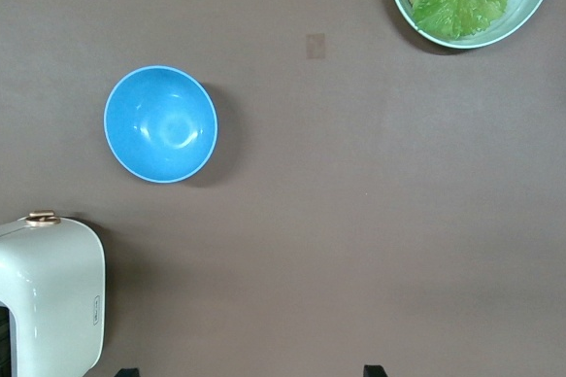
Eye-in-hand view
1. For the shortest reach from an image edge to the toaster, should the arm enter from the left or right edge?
Left
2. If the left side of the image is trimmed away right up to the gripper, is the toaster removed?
Yes
